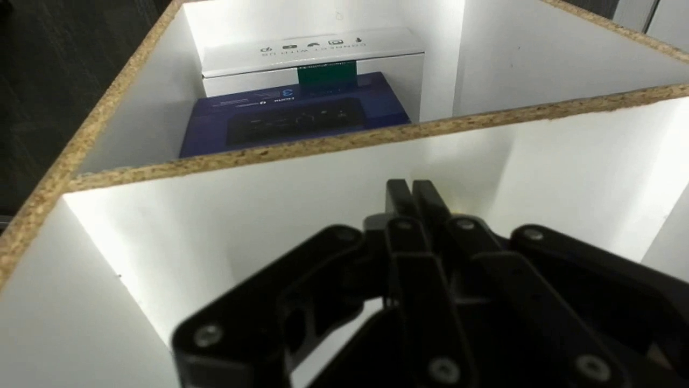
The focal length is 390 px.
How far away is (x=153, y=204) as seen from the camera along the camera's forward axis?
161mm

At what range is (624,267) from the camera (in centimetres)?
10.6

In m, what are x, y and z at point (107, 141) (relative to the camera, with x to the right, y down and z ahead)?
(-0.116, -0.026, 0.192)

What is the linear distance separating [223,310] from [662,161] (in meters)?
0.21

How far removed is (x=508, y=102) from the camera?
35.1 centimetres

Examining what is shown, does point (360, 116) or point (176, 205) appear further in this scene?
point (360, 116)

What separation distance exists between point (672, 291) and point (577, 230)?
12.4 centimetres

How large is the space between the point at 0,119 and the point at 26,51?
0.843ft

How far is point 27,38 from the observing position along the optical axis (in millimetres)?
1071

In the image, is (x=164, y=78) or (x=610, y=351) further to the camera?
(x=164, y=78)

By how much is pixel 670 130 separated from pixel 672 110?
11 mm

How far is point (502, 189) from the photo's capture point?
186 mm

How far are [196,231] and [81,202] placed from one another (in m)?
0.04

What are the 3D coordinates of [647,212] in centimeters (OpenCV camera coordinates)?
(16.0, 0.9, 21.0)

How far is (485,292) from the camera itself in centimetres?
9.8

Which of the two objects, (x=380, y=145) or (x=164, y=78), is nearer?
(x=380, y=145)

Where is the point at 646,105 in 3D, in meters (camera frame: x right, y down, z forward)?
(0.128, -0.039, 0.170)

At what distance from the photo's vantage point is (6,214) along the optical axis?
52.52 inches

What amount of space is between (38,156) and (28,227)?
1463 mm

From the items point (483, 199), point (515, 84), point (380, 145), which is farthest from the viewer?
point (515, 84)

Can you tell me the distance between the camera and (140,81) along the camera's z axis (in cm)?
24.4

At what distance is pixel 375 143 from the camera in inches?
6.36

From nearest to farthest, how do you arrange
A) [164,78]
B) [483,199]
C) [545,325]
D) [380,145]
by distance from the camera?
[545,325] → [380,145] → [483,199] → [164,78]
